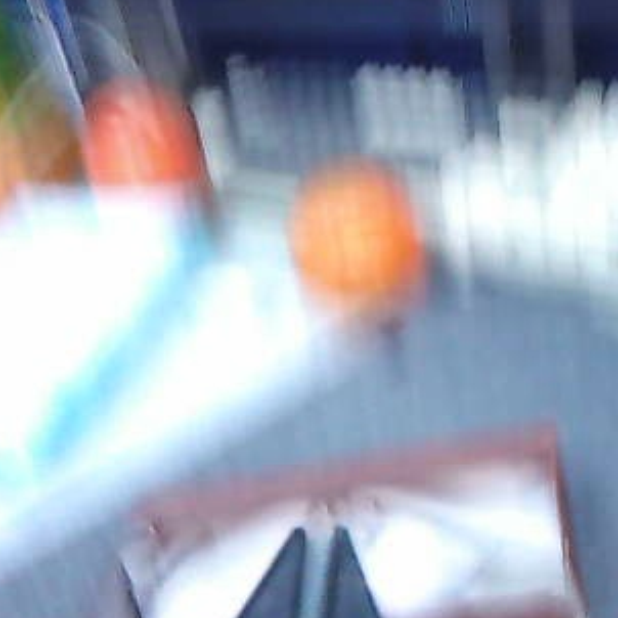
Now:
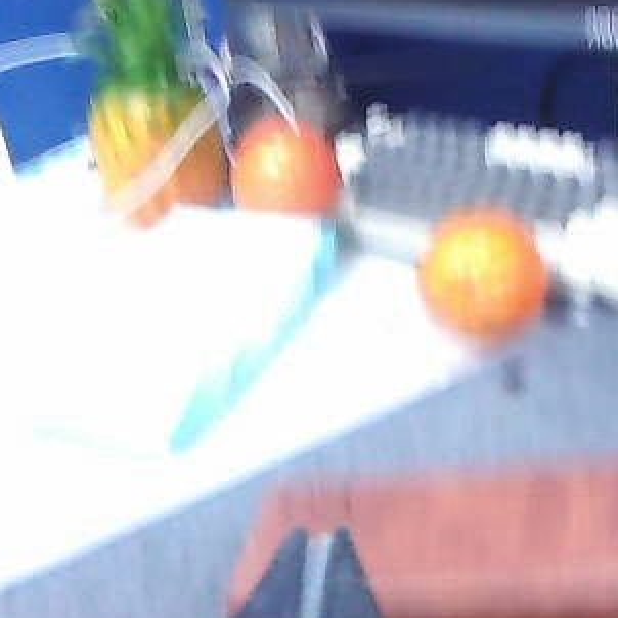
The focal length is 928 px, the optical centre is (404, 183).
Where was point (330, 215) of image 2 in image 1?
[193, 181]
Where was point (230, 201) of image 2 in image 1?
[82, 175]
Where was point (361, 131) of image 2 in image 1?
[220, 86]
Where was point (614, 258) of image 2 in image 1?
[489, 200]
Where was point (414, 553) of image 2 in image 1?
hidden
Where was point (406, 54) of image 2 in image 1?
out of view
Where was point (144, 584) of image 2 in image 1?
out of view
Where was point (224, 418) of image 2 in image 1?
[91, 417]
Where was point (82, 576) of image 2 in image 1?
out of view
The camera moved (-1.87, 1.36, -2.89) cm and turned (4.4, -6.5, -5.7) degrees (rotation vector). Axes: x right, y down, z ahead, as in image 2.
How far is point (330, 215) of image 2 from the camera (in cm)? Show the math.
In image 1: (193, 181)
Lens distortion: small
Without the rotation = (193, 181) rotated by (-4.4, 6.5, 5.7) degrees = (299, 236)
Parallax in x = 299 - 330 = -31 px
Pixels from centre = 299 - 404 = -105 px
Depth = (focal length * move right - pixels from centre * move ahead) / parallax = (928 * (-1.87) - (-105) * (-2.89)) / (-31) = (-1735.36 - 303.45) / (-31) = -2038.81 / (-31) = 65.8 cm
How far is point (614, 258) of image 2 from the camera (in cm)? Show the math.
In image 1: (489, 200)
Lens distortion: small
Without the rotation = (489, 200) rotated by (-4.4, 6.5, 5.7) degrees = (592, 286)
Parallax in y = 286 - 258 = 28 px
Pixels from centre = 286 - 183 = 103 px
Depth = (focal length * move down - pixels from centre * move ahead) / parallax = (928 * 1.36 - 103 * (-2.89)) / 28 = (1262.08 - (-297.67)) / 28 = 1559.75 / 28 = 55.7 cm
